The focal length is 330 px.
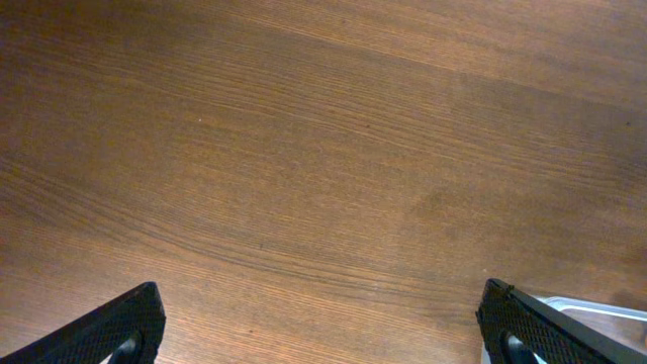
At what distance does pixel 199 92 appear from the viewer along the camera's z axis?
1.217 feet

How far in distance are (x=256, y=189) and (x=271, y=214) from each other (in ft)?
0.105

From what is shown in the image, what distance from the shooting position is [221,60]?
0.378 m

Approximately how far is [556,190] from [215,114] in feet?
1.273

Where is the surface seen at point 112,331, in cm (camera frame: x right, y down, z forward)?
(-4.8, 3.3, 7.3)

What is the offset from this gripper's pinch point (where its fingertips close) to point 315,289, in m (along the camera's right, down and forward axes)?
(-0.008, 0.077, 0.244)

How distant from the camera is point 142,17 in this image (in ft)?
1.262

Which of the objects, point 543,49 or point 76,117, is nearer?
point 76,117

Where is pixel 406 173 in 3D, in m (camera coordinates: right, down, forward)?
(0.090, -0.010, 0.360)

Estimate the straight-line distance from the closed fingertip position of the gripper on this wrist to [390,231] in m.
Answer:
0.265

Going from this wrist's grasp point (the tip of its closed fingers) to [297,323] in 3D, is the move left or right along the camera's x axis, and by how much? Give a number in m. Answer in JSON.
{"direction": "left", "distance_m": 0.026}

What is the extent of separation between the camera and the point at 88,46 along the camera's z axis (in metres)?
0.377

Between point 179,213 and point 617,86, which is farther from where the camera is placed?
point 617,86

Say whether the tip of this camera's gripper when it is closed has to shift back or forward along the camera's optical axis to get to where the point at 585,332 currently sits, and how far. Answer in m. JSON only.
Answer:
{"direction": "back", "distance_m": 0.031}

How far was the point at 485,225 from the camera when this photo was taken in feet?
1.156

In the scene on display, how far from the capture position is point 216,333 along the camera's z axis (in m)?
0.330

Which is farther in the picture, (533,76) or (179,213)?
(533,76)

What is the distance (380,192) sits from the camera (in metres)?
0.356

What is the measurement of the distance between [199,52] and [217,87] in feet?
0.163

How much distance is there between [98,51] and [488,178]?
0.468 m

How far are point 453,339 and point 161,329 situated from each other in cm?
32.0

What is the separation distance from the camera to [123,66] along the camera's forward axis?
374 mm

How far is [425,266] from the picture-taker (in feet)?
1.130

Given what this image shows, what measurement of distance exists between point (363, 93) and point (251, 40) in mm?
145

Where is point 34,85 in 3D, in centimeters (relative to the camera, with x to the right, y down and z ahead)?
(-32.8, -11.0, 36.8)
